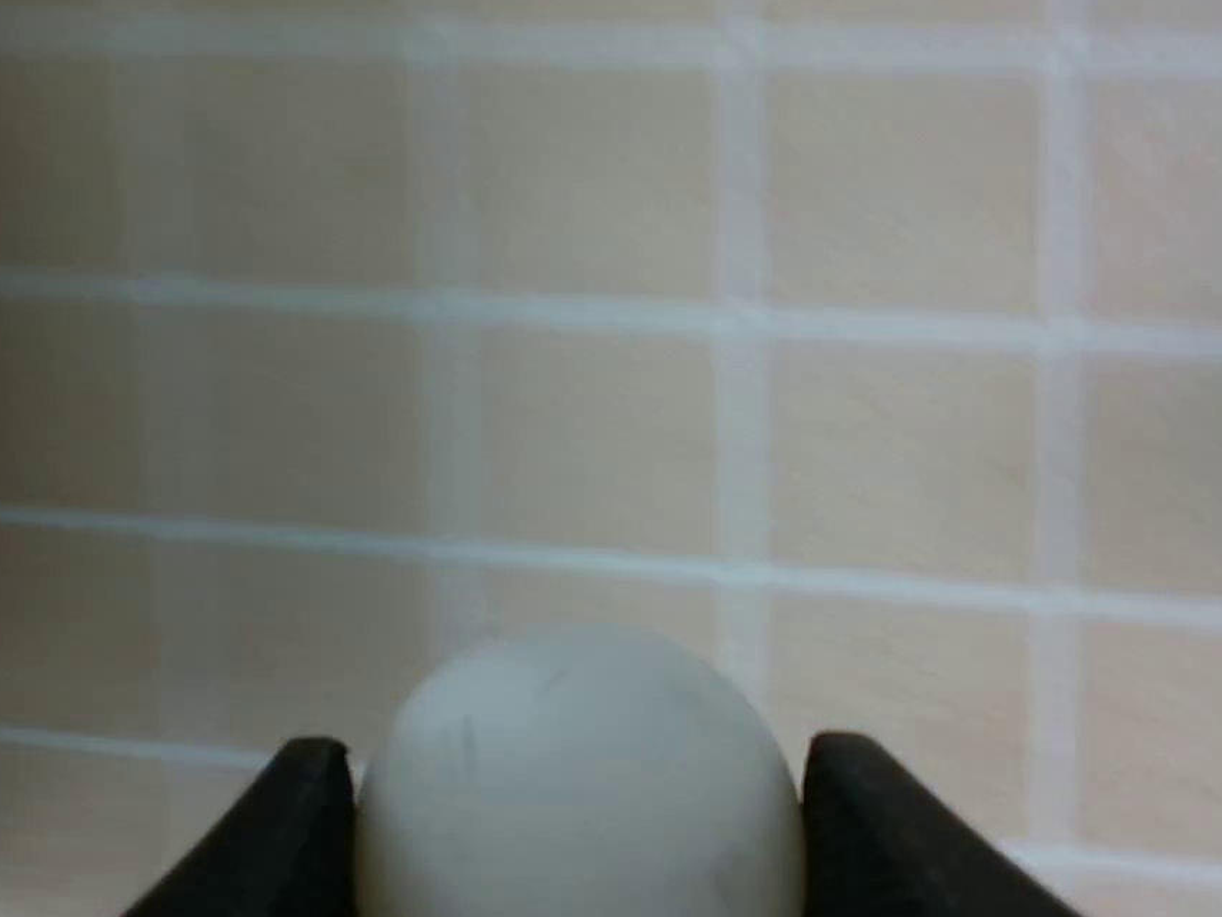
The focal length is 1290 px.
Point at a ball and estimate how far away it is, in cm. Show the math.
Location: (577, 797)
Endpoints: (360, 807), (797, 807)
Apparent span = 797 − 360 = 437 px
True span ≈ 3.7 cm
Depth = focal length × true span ÷ apparent span = 1290 × 3.7 ÷ 437 = 10.9 cm
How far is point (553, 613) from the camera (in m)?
0.215
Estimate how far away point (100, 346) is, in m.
0.221
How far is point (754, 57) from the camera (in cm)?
19.8
